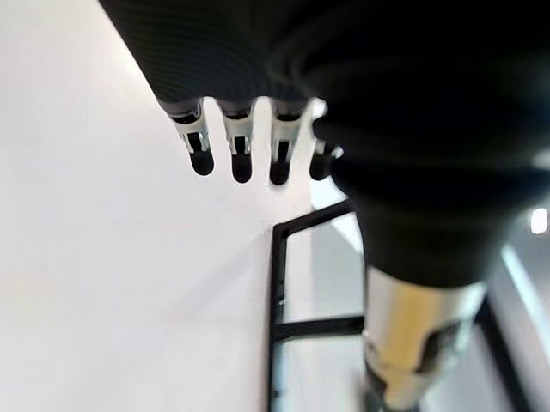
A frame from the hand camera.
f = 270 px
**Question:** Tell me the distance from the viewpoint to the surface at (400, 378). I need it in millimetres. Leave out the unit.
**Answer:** 100

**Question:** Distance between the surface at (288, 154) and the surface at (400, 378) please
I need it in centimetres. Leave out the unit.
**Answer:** 13.8

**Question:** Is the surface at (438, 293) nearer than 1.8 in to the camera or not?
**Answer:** No.

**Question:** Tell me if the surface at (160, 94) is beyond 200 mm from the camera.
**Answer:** No.

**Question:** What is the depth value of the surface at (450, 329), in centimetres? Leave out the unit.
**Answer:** 8.0

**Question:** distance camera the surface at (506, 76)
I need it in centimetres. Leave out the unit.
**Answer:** 4.0

